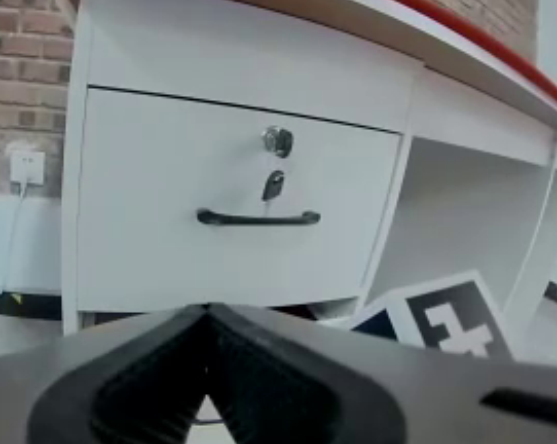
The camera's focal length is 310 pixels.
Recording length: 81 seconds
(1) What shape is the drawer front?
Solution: Rectangular
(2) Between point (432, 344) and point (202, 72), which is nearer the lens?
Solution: point (432, 344)
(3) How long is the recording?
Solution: 81 seconds
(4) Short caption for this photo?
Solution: Gripper facing a white desk drawer
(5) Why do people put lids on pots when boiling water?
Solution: A lid traps heat, so the water boils faster.
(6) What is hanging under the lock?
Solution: A key
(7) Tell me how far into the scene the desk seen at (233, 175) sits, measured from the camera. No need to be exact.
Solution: 25 cm
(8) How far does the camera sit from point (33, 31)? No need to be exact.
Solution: 47 cm
